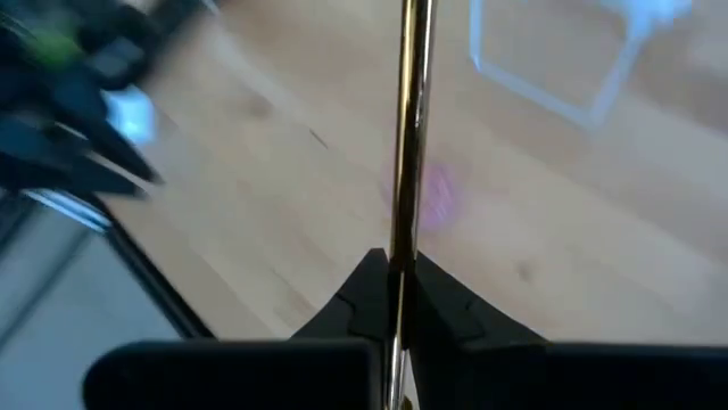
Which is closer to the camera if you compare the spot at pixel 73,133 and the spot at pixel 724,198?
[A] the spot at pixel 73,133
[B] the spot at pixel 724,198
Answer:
[A]
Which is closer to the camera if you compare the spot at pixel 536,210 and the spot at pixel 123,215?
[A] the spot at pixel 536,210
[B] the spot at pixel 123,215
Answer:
[A]
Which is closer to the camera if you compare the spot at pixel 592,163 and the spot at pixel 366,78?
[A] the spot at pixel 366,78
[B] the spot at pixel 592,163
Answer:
[B]
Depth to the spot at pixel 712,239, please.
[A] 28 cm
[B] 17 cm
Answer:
[A]
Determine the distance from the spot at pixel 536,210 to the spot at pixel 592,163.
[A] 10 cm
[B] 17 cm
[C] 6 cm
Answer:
[C]
